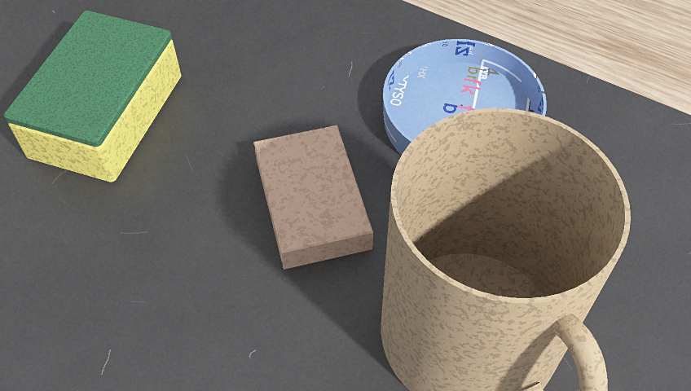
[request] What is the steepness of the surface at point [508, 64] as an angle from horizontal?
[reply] 87°
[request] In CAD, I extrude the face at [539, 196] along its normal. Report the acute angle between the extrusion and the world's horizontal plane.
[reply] 0°
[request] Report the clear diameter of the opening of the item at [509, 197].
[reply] 8.4 centimetres
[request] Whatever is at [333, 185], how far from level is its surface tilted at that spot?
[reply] 0°
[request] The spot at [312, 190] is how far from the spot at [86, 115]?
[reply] 12.7 centimetres
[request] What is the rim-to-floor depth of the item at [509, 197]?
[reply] 11.1 centimetres
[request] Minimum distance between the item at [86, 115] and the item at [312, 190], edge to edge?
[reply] 6.9 centimetres
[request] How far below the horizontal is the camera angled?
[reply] 55°
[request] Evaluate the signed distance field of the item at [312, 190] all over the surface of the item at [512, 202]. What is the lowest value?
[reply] 2.2 centimetres
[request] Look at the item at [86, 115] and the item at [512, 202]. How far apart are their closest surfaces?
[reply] 16.7 centimetres
